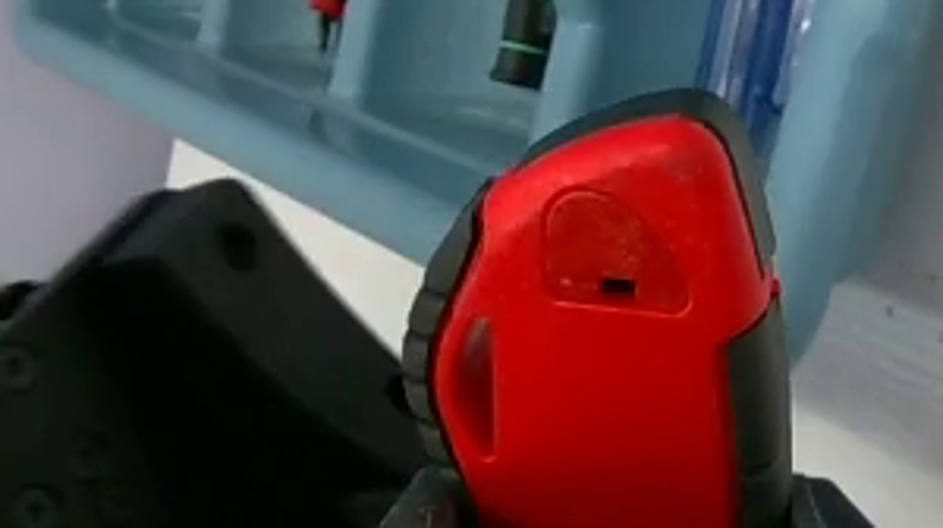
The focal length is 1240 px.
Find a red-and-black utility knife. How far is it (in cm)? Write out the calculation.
Position in the image: (598, 359)
Edge pixels: (479, 526), (790, 487)
Size in the image = √((790 - 479)² + (526 - 487)²) = 313 px
Real size ≈ 3.4 cm
Distance from the camera = focal length × real size / size in the image = 1240 × 3.4 / 313 = 13.5 cm
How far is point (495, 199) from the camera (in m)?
0.123
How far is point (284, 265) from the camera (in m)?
0.180
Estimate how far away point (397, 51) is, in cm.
44.5
